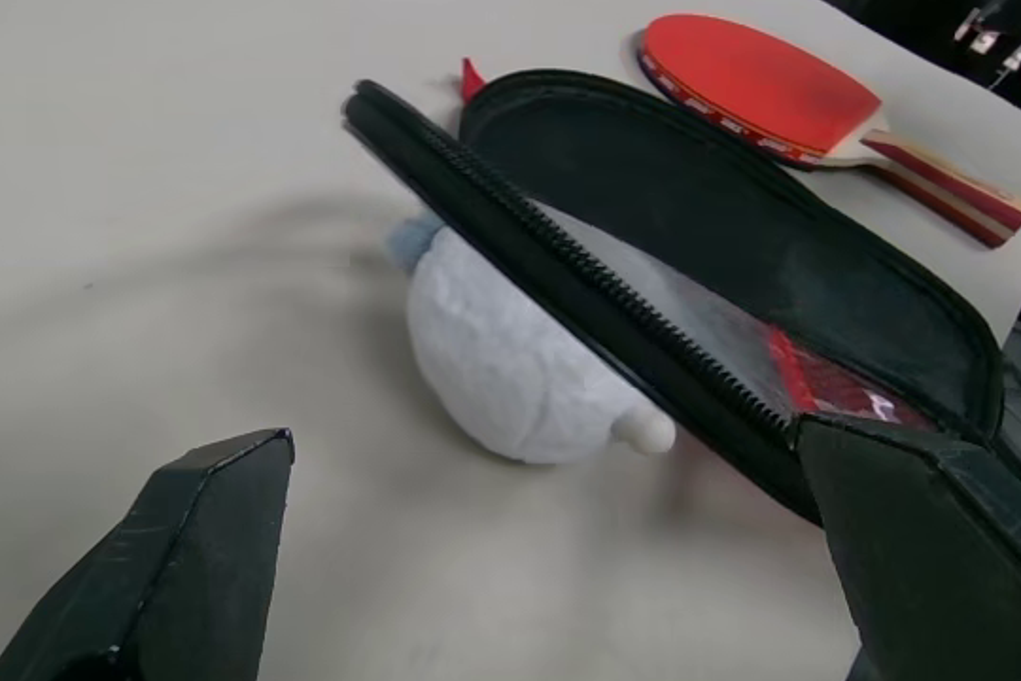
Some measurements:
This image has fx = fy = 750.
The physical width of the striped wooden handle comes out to 2.5 centimeters.
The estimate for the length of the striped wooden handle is 7.8 centimeters.
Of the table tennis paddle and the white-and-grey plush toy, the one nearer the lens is the white-and-grey plush toy.
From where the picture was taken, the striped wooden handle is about 40.8 centimeters away.
